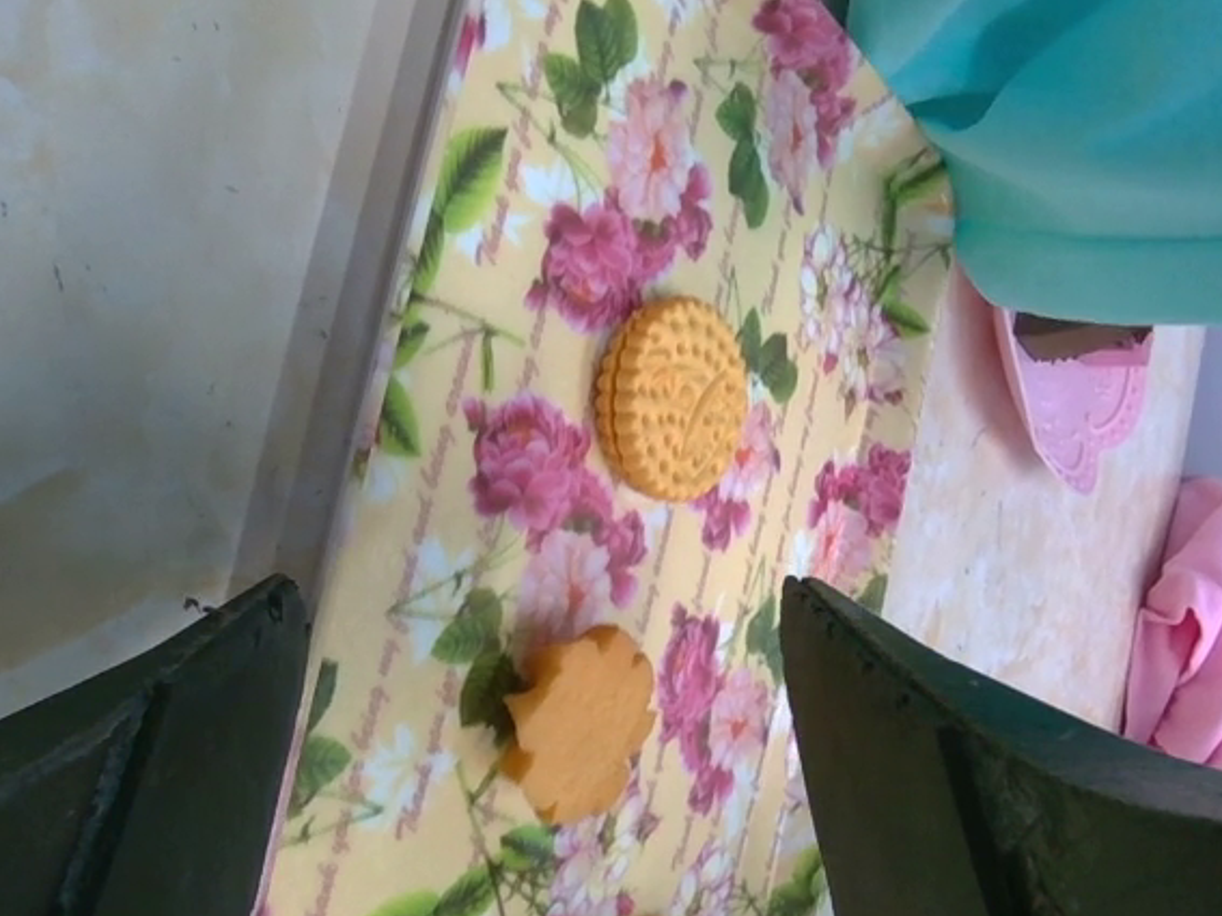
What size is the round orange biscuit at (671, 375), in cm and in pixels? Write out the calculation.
Actual size ≈ 4.7 cm
Edges: (671, 300), (671, 501)
Size in pixels = 501 - 300 = 201 px
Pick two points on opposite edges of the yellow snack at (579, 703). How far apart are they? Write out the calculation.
Actual size ≈ 4.1 cm
Edges: (572, 819), (584, 634)
Size in pixels = √((584 - 572)² + (819 - 634)²) = 185 px
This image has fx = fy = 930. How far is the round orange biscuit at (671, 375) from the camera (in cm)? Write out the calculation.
Depth = focal length × actual size / size in pixels = 930 × 4.7 / 201 = 21.7 cm
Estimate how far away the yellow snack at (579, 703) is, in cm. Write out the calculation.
Depth = focal length × actual size / size in pixels = 930 × 4.1 / 185 = 20.6 cm
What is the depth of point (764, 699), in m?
0.282
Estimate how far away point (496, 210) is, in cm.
19.0
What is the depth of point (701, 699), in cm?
25.7
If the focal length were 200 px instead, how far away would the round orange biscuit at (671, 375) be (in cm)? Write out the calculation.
Depth = focal length × actual size / size in pixels = 200 × 4.7 / 201 = 4.7 cm
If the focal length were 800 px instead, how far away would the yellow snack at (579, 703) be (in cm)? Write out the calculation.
Depth = focal length × actual size / size in pixels = 800 × 4.1 / 185 = 17.7 cm
